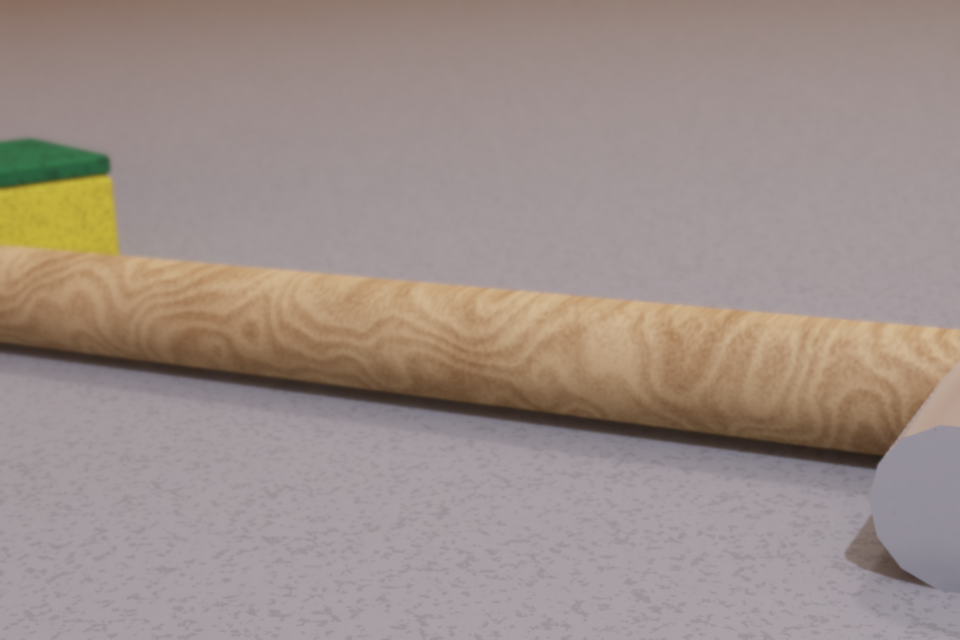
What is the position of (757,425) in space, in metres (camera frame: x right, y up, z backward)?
(0.053, -0.020, -0.284)

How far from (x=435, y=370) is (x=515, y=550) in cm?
7.3

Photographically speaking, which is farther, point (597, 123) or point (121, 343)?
point (597, 123)

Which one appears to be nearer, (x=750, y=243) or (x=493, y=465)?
(x=493, y=465)

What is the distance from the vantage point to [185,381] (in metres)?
0.350

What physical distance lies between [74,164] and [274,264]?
0.068 meters

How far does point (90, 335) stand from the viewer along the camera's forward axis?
0.359 meters

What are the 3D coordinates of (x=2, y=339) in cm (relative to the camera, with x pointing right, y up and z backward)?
(-12.0, -0.5, -37.8)

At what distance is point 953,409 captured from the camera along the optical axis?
22.9 centimetres

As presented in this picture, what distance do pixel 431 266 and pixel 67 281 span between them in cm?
13.0

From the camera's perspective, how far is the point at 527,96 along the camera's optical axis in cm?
90.1

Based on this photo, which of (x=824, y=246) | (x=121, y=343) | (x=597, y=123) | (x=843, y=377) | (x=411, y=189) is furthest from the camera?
(x=597, y=123)

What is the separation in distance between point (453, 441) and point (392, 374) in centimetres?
2.6

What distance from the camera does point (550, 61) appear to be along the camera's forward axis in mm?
1123

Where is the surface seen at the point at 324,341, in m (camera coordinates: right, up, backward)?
(-0.034, -0.005, -0.325)

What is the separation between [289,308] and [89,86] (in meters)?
0.788

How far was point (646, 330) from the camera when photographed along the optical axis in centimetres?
29.3

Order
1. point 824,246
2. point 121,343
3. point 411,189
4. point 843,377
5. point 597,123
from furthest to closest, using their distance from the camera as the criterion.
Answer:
point 597,123 > point 411,189 > point 824,246 > point 121,343 > point 843,377

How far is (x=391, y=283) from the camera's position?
32.8cm

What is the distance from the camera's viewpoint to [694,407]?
0.946ft

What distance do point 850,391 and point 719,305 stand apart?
129 millimetres

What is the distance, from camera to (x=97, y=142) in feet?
2.522
